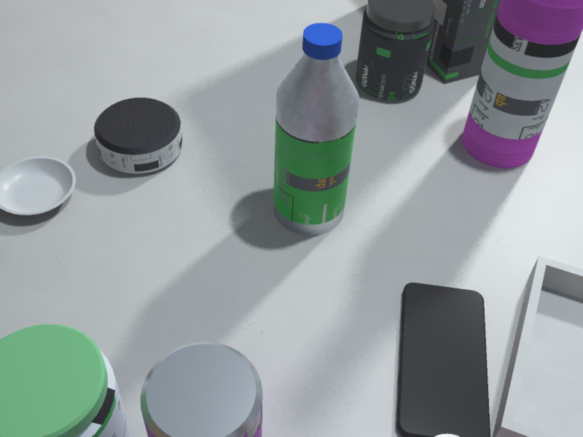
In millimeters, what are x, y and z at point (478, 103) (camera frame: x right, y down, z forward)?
(185, -114, 705)

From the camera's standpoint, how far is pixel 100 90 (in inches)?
31.17

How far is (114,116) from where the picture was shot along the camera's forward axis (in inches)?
27.95

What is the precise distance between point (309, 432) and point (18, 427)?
0.706ft

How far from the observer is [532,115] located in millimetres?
681

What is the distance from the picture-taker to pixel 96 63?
0.825 m

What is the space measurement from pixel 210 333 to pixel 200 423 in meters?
0.172

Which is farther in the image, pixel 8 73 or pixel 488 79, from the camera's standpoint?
pixel 8 73

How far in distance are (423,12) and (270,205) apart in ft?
0.845

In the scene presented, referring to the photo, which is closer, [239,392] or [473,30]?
[239,392]

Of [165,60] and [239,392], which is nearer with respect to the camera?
[239,392]

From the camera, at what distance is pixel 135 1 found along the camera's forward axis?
0.914m

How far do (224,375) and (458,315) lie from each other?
24.2 cm

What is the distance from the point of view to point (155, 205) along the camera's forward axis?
2.229 ft

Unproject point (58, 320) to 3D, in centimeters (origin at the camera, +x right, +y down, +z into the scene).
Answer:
(-19.3, 8.4, 59.0)

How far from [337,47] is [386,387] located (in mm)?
266

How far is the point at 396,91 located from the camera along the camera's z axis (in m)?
0.782

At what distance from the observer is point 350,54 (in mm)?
855

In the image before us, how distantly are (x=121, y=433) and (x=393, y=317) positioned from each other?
247 mm

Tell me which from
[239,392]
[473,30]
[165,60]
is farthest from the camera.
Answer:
[165,60]

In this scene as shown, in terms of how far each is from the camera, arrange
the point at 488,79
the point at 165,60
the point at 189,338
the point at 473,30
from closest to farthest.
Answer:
the point at 189,338
the point at 488,79
the point at 473,30
the point at 165,60

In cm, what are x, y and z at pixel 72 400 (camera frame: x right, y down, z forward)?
(-12.8, 10.7, 41.7)

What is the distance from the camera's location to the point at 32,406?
0.414m
